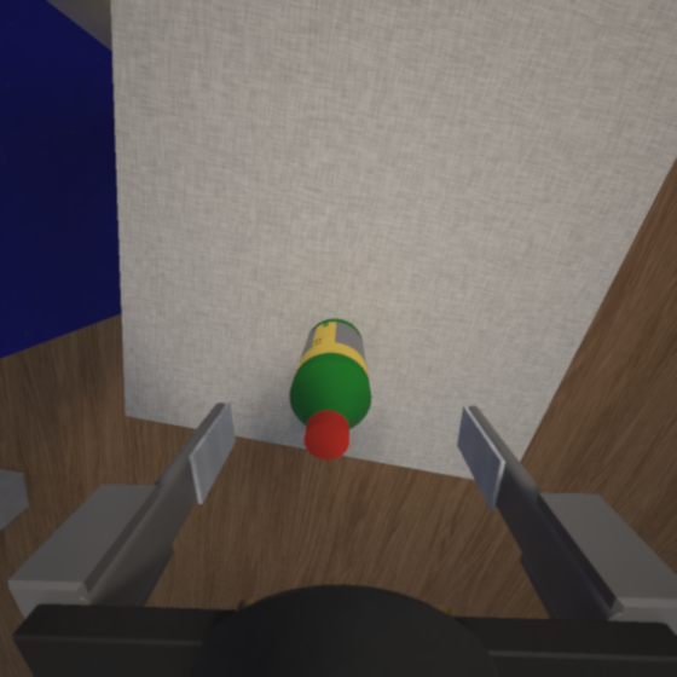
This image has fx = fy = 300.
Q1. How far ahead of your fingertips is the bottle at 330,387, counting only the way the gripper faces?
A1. Around 8.1 cm

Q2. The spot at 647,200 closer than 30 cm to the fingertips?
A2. No

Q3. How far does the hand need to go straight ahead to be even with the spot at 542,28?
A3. Around 22.2 cm

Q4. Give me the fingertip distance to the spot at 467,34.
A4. Around 34.7 cm

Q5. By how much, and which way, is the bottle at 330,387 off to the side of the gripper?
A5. 1.1 cm to the left

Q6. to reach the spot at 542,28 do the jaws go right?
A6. Yes

